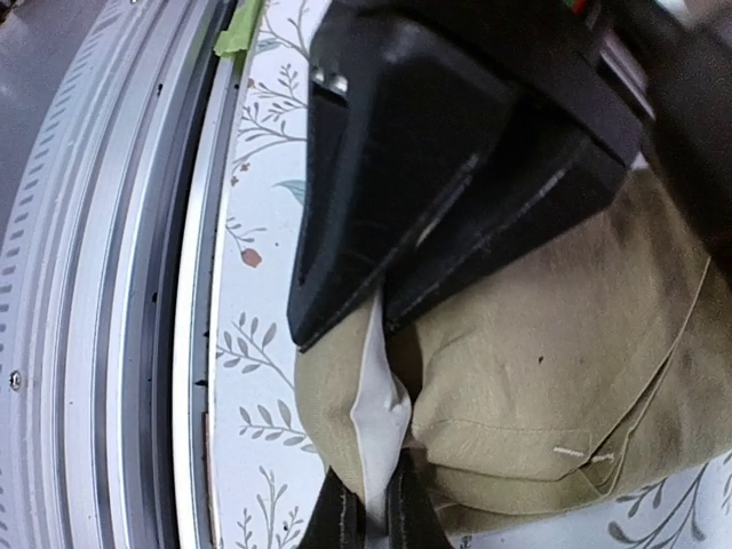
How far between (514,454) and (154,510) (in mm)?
140

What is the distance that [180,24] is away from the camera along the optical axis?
0.193 metres

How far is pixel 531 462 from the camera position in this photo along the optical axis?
0.284 feet

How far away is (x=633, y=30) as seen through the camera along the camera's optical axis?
1.96 inches

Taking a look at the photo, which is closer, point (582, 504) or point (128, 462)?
point (582, 504)

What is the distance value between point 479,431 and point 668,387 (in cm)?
6.2

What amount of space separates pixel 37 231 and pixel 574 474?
259mm

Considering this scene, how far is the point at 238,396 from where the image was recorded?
117mm

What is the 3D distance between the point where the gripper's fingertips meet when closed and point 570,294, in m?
0.073

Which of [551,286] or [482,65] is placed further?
[551,286]

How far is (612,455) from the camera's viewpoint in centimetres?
8.6

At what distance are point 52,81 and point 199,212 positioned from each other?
0.709 feet

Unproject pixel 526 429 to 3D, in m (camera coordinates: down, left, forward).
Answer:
(0.040, -0.041, 0.089)

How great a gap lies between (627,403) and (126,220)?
0.199 metres

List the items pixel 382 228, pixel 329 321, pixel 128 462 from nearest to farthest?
pixel 382 228 → pixel 329 321 → pixel 128 462

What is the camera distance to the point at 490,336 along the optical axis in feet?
0.319

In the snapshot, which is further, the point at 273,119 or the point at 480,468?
the point at 273,119

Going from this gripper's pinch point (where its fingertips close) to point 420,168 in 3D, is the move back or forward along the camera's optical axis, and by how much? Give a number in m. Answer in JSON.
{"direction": "back", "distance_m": 0.039}

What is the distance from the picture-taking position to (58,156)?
17.3 cm

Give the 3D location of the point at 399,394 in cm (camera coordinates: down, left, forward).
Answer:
(2.8, -0.7, 8.6)

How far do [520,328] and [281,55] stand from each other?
15.5 cm

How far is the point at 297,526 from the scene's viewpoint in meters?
0.101

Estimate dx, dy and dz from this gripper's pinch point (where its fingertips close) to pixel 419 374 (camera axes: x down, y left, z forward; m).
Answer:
(-0.026, -0.012, 0.006)

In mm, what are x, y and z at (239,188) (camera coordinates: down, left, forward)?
(-32, 49, 141)

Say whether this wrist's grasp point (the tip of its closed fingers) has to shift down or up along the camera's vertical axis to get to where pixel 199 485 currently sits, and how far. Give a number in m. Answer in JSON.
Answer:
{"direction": "down", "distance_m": 0.033}

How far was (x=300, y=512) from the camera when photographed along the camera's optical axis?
10.3 centimetres

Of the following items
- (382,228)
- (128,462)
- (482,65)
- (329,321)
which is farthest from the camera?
(128,462)
